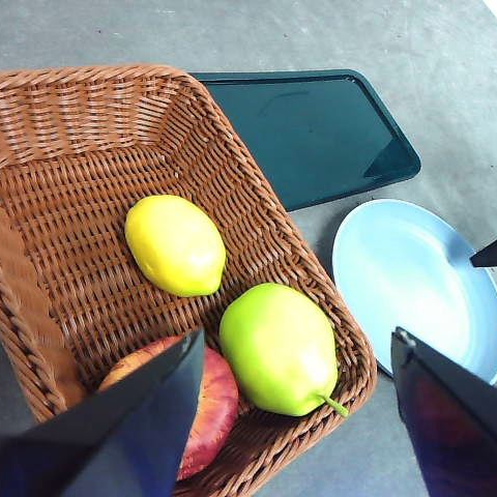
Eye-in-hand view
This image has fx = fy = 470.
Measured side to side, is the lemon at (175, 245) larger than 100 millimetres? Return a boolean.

false

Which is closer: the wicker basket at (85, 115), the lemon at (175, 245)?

the lemon

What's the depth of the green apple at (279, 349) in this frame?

around 27.3 centimetres

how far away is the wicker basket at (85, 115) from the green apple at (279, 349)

around 22.5 centimetres

